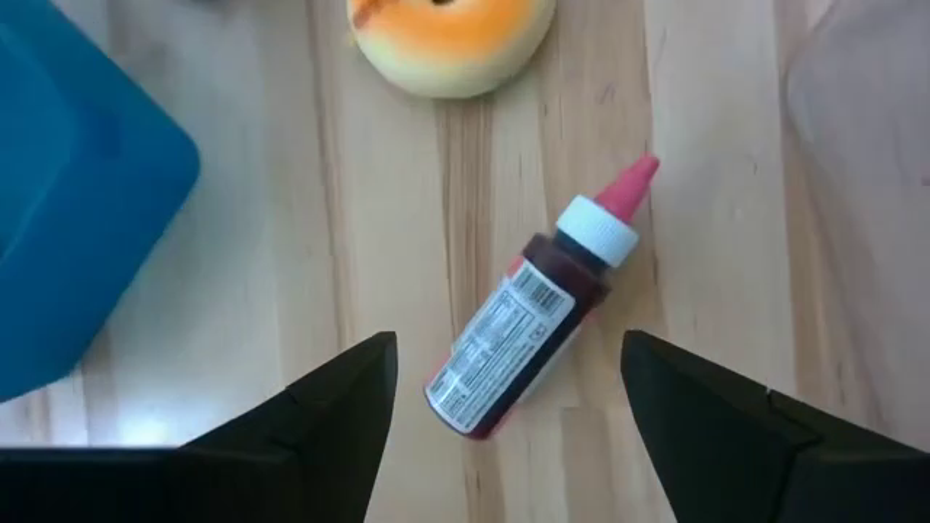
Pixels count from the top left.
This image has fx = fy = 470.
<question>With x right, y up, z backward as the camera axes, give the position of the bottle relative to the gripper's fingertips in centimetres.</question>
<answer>0.8, 0.0, -4.2</answer>
